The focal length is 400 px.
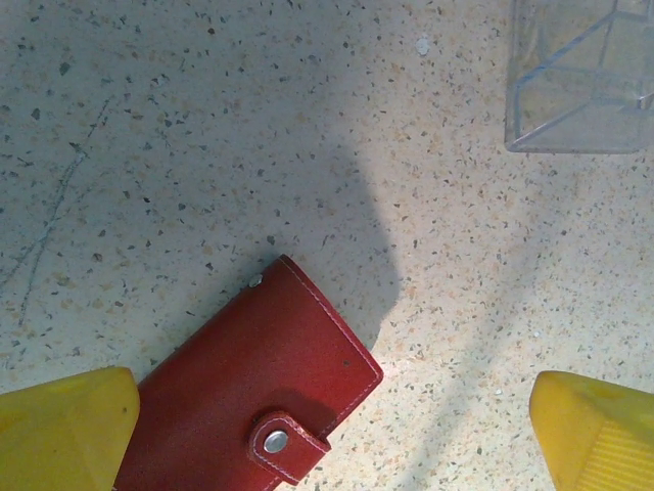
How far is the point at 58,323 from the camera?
14.7 cm

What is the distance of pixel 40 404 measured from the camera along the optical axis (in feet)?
0.235

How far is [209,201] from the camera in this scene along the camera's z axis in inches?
6.36

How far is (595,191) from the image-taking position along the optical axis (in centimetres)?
24.1

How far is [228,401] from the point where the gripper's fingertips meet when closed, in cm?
7.6

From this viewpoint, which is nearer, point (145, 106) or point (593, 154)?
point (145, 106)

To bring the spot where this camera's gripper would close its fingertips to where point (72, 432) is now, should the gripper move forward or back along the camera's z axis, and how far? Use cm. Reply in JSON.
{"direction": "back", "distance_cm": 2.1}

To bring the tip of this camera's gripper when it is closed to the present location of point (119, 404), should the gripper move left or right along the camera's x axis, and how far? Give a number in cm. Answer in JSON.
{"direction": "left", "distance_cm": 4.7}

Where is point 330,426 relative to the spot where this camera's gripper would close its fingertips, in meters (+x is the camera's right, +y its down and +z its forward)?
(0.000, 0.044, 0.078)

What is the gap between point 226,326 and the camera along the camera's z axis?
0.508 ft

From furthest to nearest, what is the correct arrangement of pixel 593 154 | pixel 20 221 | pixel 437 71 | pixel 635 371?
pixel 635 371
pixel 593 154
pixel 437 71
pixel 20 221

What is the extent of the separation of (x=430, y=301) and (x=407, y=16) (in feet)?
0.453

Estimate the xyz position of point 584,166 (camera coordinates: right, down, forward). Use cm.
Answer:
(15.4, -4.7, 23.6)

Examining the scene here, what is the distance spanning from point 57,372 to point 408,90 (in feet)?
0.622

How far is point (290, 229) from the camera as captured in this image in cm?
17.5

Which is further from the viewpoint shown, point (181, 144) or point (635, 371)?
point (635, 371)

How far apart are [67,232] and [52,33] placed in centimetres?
7.0

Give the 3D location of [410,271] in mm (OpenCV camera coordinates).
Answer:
(42, 13, 199)

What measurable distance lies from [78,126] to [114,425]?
0.357 ft

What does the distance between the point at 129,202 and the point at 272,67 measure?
79mm

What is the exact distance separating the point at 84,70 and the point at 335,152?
0.101 metres

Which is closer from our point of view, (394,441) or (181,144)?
(181,144)

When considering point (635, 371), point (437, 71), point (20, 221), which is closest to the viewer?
point (20, 221)

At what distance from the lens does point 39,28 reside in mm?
135

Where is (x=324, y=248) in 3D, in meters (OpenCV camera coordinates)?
(-0.001, 0.001, 0.182)

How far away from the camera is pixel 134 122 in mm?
149

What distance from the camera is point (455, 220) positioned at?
20.6cm
